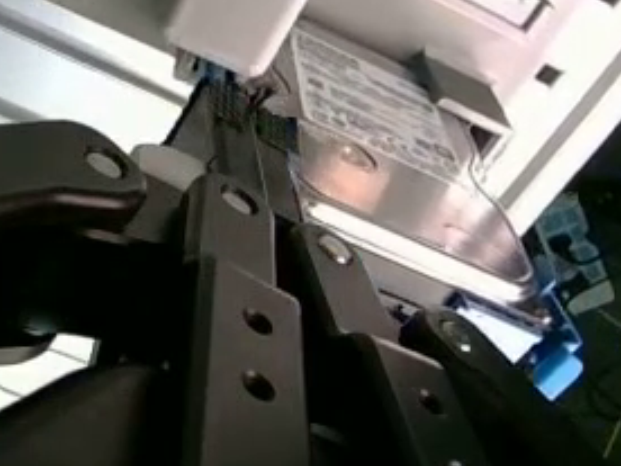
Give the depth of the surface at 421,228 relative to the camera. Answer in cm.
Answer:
25.5 cm
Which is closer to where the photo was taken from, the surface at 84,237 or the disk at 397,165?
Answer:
the surface at 84,237
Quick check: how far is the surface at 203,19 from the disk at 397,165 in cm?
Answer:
9.2 cm
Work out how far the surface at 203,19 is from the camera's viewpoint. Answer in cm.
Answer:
20.9 cm
